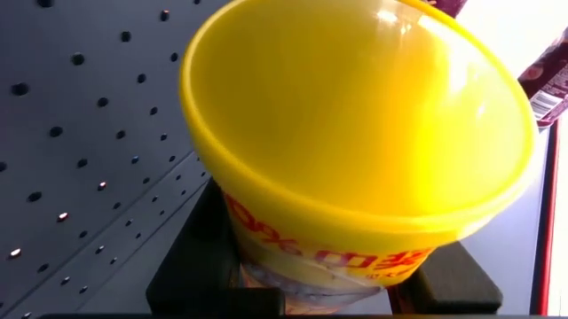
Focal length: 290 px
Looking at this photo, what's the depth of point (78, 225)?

18.6 cm, roughly.

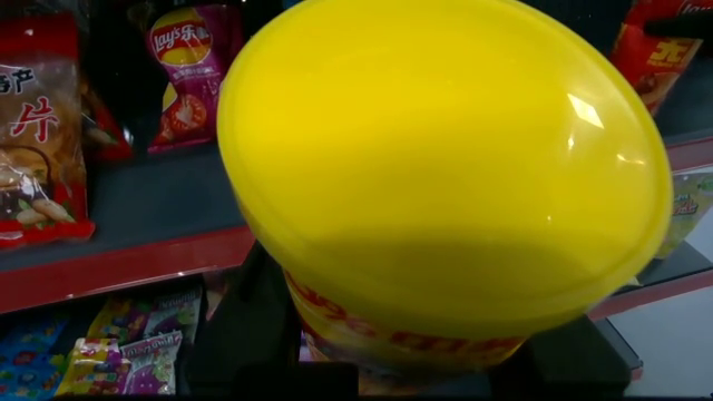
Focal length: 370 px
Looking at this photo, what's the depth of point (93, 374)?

67.9 cm, roughly.

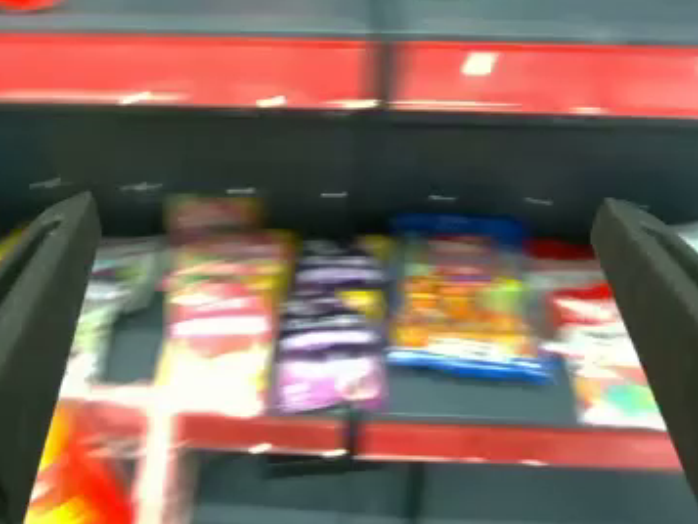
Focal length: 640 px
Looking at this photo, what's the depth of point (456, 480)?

103.7 cm, roughly.

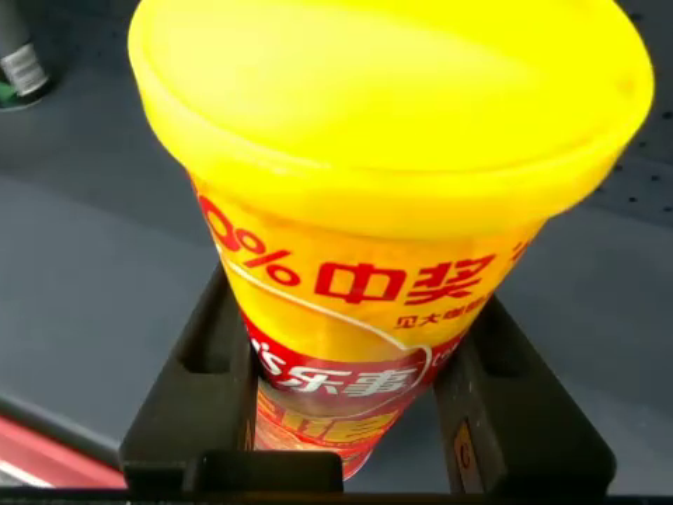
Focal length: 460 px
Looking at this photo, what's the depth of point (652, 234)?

37.4 cm, roughly.

